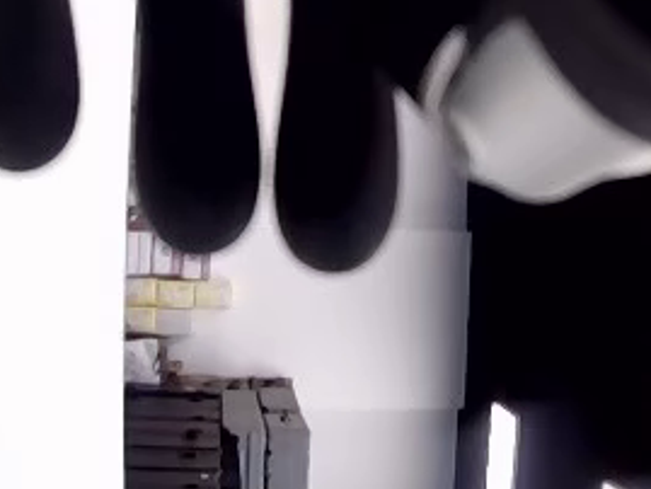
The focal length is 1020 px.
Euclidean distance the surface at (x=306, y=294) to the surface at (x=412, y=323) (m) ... 0.572
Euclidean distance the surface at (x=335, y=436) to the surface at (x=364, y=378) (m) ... 0.341
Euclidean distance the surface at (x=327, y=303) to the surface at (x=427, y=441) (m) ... 0.910
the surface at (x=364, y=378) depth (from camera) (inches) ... 205.4
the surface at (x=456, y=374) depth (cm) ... 526.3
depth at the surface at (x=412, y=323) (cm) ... 523.7
